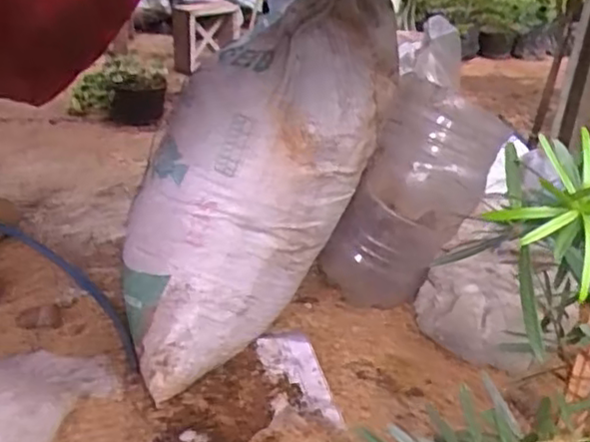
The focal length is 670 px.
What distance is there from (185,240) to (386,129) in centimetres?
40.5

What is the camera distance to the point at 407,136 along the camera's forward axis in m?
1.220

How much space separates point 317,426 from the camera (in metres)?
1.076

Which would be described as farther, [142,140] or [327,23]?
[142,140]

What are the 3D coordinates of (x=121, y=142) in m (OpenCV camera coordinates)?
(-0.447, -0.204, 1.749)

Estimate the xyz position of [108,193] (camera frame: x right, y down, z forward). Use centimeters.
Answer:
(-43.3, -6.5, 158.1)

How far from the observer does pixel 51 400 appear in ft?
3.150

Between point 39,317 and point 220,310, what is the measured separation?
36.4 centimetres

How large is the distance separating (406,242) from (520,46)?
166.0cm

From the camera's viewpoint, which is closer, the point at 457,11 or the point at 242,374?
the point at 242,374

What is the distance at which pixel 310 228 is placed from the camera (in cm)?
114.9

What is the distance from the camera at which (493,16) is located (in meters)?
2.565

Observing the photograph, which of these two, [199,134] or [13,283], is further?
[13,283]

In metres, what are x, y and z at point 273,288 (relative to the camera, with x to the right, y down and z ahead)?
(-0.038, 0.117, 1.174)

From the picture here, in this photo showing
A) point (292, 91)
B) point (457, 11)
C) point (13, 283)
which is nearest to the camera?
point (292, 91)

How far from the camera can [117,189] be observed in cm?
159.5

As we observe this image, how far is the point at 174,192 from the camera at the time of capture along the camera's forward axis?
1.106 metres

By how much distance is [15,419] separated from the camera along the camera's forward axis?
34.12 inches

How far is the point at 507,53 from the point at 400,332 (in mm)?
1666

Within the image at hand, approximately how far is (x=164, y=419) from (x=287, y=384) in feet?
0.711

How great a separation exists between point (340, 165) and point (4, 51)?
0.610 metres

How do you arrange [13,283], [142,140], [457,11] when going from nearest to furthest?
[13,283]
[142,140]
[457,11]

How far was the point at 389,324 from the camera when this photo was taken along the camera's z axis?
4.382 feet
